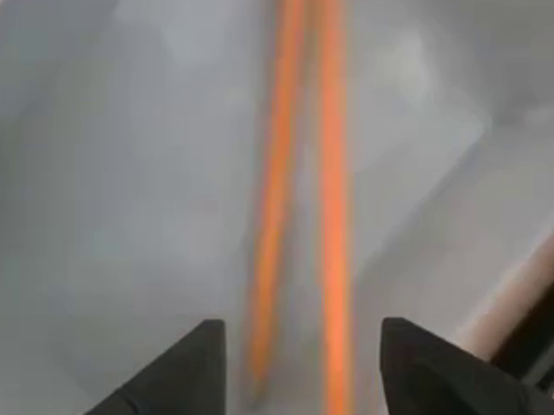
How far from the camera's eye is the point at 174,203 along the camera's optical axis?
0.627 ft

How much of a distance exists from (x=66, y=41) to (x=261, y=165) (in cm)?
7.2

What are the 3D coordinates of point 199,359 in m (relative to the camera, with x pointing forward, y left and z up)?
(0.084, 0.012, -0.023)

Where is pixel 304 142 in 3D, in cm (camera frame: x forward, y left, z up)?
(19.7, -0.9, 2.2)

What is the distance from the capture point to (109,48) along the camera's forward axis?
17.5 centimetres

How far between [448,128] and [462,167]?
15mm

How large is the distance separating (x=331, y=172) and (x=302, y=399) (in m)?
0.085

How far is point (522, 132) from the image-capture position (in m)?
0.200

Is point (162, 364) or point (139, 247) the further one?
point (139, 247)

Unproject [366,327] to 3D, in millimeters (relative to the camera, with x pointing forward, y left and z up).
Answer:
(203, -31, -42)

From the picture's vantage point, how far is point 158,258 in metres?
0.194

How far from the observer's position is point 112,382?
200mm

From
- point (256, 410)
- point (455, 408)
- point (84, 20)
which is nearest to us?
point (455, 408)

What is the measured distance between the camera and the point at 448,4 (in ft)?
0.645

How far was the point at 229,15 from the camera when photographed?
0.598 ft

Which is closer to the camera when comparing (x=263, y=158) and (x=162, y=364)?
(x=162, y=364)

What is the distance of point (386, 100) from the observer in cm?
20.0

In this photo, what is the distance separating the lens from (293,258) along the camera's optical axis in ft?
0.673

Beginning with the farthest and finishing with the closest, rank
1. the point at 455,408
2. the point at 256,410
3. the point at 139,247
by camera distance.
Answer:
the point at 256,410
the point at 139,247
the point at 455,408

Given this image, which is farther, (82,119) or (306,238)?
(306,238)

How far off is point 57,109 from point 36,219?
36 millimetres

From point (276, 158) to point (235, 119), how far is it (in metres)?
0.019

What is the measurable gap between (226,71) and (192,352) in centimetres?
11.9
